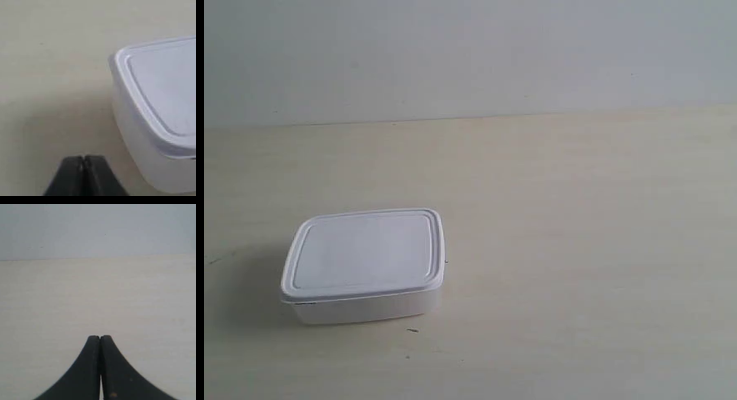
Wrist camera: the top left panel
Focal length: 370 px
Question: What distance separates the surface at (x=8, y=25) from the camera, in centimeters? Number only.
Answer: 48.4

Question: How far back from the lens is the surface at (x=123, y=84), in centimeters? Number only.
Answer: 31.0

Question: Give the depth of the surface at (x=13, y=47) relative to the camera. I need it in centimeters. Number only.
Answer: 44.8

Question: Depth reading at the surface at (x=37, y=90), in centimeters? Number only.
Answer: 39.2

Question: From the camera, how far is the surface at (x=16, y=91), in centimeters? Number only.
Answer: 38.8

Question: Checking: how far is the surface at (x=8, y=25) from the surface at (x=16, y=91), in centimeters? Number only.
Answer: 13.5

